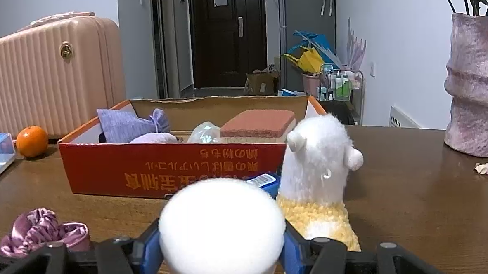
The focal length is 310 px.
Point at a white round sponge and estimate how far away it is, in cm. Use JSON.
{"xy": [222, 230], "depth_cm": 10.9}
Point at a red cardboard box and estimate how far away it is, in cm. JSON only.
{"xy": [142, 171], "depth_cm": 33.1}
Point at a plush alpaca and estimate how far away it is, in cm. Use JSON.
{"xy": [320, 154], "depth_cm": 20.0}
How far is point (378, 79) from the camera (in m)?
1.550
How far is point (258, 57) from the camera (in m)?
4.623
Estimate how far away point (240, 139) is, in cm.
33.3
